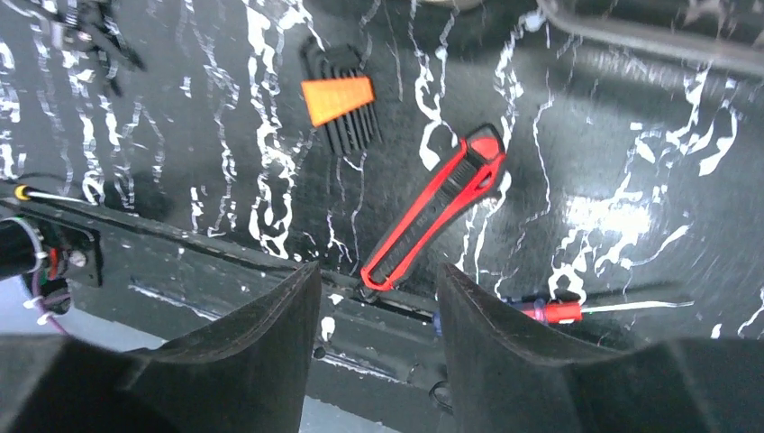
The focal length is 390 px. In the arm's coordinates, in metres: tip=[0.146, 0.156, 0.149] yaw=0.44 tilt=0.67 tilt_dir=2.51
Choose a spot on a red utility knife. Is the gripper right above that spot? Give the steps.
Red utility knife: pixel (432, 209)
Going straight down, the gripper lands at: (435, 195)
Error right in the image ≈ -0.002 m
Error up in the image ≈ -0.011 m
Image right, in the arm's axes = (cos(yaw), sin(yaw)) = (cos(0.44), sin(0.44)) = (0.905, 0.426)
Image up, in the arm's axes = (-sin(yaw), cos(yaw)) = (-0.426, 0.905)
Move = error right × image right + error up × image up = -0.002 × (0.905, 0.426) + (-0.011) × (-0.426, 0.905) = (0.003, -0.011) m
New position = tip + move = (0.146, 0.156) + (0.003, -0.011) = (0.149, 0.145) m
Length of the move = √(0.003² + (-0.011)²) = 0.011 m
Lined up (within 0.02 m)? 0.011 < 0.02, so yes
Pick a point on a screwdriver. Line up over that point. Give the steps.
Screwdriver: pixel (577, 311)
Going straight down, the gripper lands at: (435, 195)
Error right in the image ≈ 0.097 m
Error up in the image ≈ -0.072 m
Image right, in the arm's axes = (cos(yaw), sin(yaw)) = (cos(0.44), sin(0.44)) = (0.905, 0.426)
Image up, in the arm's axes = (-sin(yaw), cos(yaw)) = (-0.426, 0.905)
Move = error right × image right + error up × image up = 0.097 × (0.905, 0.426) + (-0.072) × (-0.426, 0.905) = (0.118, -0.024) m
New position = tip + move = (0.146, 0.156) + (0.118, -0.024) = (0.264, 0.132) m
Length of the move = √(0.118² + (-0.024)²) = 0.120 m
Lined up already (within 0.02 m)? 0.120 ≥ 0.02, so no
